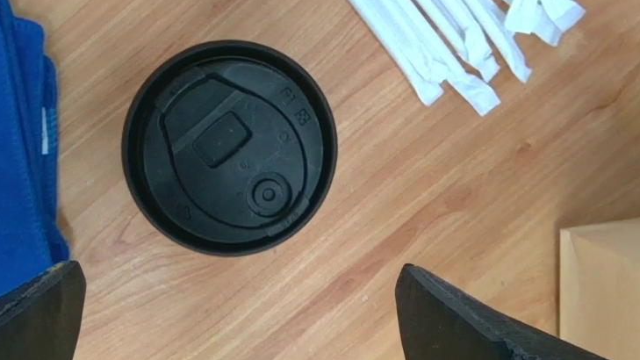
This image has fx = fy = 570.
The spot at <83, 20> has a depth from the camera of 29.5 centimeters.
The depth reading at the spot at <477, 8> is 34.0 centimeters.
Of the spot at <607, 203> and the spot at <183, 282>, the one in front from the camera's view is the spot at <183, 282>.
